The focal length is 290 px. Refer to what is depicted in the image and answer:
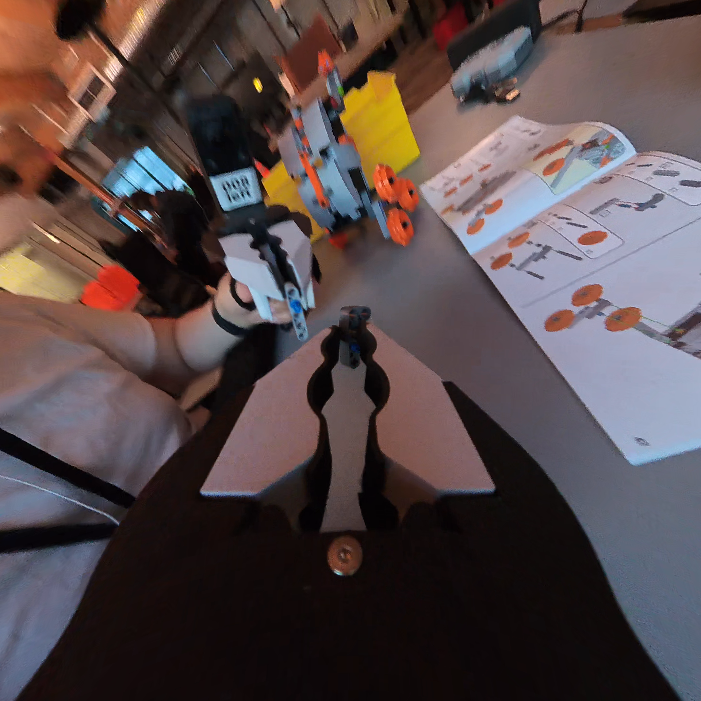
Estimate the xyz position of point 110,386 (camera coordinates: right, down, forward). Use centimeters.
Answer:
(-27.6, 4.2, 33.9)

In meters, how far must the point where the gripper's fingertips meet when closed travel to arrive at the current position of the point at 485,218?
0.183

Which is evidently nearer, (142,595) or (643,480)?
(142,595)

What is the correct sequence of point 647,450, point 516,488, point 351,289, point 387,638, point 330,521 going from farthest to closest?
point 351,289 → point 330,521 → point 647,450 → point 516,488 → point 387,638

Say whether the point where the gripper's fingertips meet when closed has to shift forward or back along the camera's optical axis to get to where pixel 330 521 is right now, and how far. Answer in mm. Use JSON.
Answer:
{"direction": "forward", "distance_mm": 44}

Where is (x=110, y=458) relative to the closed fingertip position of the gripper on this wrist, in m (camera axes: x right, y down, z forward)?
(-0.240, 0.121, 0.142)

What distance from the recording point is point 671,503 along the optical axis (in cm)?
11.2

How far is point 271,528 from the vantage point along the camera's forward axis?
57mm

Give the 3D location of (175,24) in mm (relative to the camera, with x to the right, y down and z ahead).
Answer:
(-2614, -4876, 4401)

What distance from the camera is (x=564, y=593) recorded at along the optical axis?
49 millimetres

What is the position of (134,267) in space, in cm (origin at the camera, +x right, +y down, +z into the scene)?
(-154.1, -59.5, 209.8)

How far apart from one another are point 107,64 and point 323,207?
695.6cm

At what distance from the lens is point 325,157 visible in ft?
0.979

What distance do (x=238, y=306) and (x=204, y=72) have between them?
6.908 meters

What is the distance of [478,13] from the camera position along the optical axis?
307.4 centimetres

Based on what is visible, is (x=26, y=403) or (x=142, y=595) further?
(x=26, y=403)

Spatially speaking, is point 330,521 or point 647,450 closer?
point 647,450

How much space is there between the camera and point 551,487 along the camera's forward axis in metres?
0.065

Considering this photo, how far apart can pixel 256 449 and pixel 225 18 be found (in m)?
7.209

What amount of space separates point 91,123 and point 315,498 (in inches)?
289.10

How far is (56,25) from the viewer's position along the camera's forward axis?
183.9 cm

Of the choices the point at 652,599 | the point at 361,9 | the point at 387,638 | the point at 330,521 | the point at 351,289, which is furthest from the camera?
the point at 361,9

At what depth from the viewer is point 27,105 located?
424.4cm

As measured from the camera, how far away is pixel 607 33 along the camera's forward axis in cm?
31.9

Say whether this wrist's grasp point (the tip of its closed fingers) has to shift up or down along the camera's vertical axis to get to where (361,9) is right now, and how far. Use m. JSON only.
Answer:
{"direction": "up", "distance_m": 5.401}

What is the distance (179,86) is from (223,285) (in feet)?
22.640

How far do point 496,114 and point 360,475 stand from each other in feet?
1.496
